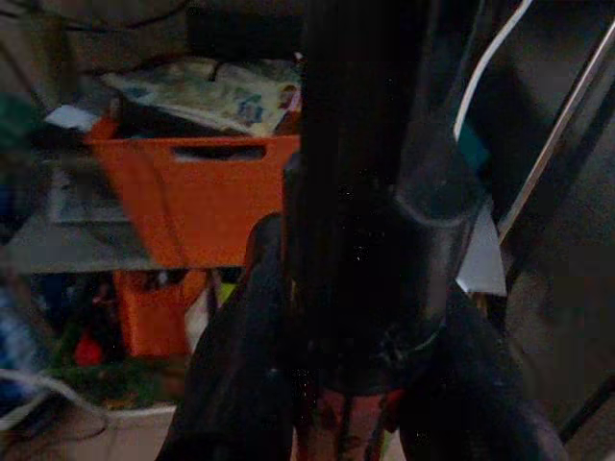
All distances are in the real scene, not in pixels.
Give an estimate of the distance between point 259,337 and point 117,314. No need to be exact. About 29 inches
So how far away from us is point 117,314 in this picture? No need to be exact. About 28 inches
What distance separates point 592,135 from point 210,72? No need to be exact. About 21 inches
